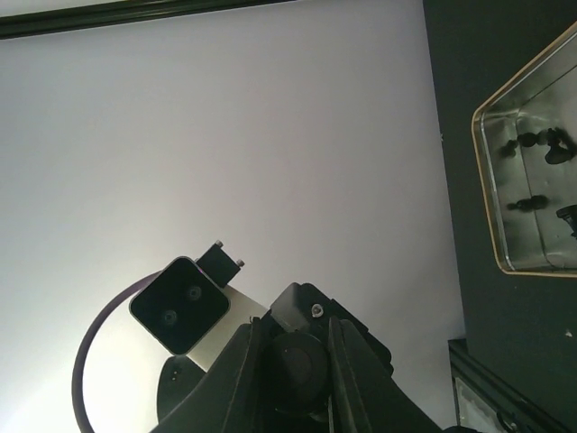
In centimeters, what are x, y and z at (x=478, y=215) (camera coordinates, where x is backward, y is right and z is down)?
(-52.3, 28.8, -0.4)

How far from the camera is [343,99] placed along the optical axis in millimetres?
708

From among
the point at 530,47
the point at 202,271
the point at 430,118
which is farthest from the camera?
the point at 430,118

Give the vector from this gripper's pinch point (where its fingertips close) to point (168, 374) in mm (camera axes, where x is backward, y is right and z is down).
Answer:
(-154, -86, 79)

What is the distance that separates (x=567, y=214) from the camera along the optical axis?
12.69 inches

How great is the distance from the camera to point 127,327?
697 mm

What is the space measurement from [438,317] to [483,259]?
0.724 feet

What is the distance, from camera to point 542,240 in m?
0.380

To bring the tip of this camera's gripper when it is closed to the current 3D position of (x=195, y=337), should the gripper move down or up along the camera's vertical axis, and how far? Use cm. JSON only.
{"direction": "down", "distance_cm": 3.4}

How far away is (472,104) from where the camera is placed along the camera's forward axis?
0.501 m

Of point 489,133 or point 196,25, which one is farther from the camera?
point 196,25

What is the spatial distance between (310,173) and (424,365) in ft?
1.450

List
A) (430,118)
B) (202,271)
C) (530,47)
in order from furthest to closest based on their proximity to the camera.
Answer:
(430,118)
(530,47)
(202,271)

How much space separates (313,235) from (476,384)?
37.5 cm

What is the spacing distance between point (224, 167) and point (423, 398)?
607 millimetres

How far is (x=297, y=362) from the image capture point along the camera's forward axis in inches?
3.33

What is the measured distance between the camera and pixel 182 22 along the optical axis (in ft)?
2.376

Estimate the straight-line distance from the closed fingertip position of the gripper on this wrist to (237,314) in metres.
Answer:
0.113

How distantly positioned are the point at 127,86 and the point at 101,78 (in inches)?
2.31

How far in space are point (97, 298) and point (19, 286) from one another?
16.8 centimetres

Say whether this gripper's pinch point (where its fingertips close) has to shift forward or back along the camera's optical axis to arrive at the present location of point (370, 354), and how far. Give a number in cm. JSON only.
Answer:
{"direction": "back", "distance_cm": 2.4}

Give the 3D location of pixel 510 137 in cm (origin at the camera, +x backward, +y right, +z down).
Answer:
(-39.7, 25.7, -9.1)

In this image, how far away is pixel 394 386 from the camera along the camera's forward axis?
60 mm

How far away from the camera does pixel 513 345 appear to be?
0.466 metres

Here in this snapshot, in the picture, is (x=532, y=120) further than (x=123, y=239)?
No

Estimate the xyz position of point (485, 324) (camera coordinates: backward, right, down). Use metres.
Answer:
(-0.535, 0.307, 0.163)

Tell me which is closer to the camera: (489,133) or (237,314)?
(237,314)
